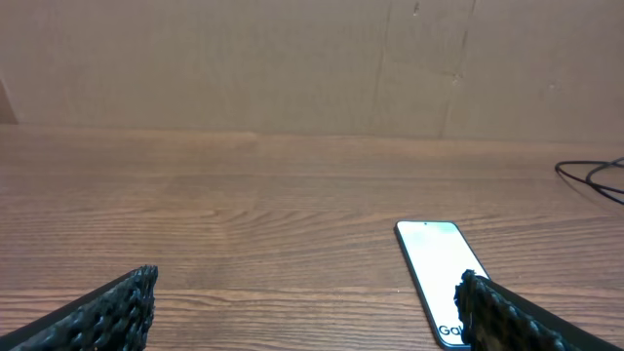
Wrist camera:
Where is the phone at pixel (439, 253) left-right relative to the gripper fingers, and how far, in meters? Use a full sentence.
The TCP must translate sideways to align with the phone at pixel (439, 253), by 0.136 m right.

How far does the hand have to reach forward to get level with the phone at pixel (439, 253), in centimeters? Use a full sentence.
The remaining forward travel before the fingers are even with the phone at pixel (439, 253) is 19.7 cm.

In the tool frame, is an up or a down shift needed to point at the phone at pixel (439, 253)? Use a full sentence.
To aim directly at the phone at pixel (439, 253), the end effector must shift, in its own frame, down.

